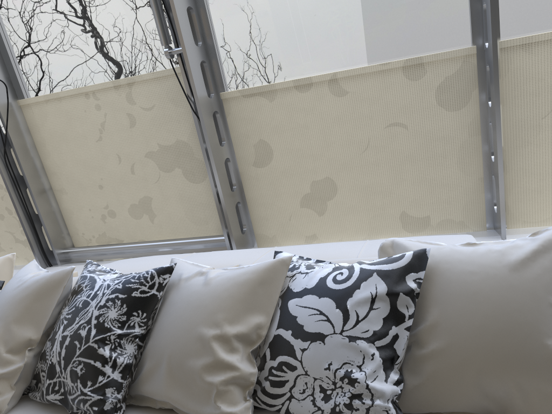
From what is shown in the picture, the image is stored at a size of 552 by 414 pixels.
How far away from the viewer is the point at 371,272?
1425mm

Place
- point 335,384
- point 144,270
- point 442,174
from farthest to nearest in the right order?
point 442,174 → point 144,270 → point 335,384

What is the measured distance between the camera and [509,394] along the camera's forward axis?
50.0 inches

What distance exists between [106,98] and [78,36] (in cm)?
42

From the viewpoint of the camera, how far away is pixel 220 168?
2.87 meters

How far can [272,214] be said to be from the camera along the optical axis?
310cm

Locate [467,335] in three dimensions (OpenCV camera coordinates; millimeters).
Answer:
(521, 349, 1304)

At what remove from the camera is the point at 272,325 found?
151 centimetres

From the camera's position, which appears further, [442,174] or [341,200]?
[341,200]

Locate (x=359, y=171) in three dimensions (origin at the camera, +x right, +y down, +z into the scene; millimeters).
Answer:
(496, -210, 2846)

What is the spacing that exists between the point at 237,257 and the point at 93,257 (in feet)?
5.85

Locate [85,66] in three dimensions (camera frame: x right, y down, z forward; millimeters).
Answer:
(-1241, -915, 3114)

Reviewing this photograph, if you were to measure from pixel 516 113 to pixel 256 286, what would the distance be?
1802 millimetres

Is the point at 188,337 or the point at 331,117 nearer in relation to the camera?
the point at 188,337

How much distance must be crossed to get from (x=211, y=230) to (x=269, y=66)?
1167 millimetres

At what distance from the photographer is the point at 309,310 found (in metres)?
1.42

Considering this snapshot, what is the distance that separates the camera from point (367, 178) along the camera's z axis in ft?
9.35

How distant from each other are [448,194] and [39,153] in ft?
9.08

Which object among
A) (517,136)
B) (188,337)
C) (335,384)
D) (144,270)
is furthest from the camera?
(517,136)

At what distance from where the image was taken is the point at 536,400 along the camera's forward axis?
1.24 meters

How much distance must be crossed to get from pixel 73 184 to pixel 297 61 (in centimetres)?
183

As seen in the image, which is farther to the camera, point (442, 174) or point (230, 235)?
point (230, 235)

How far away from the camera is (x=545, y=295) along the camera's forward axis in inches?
51.1
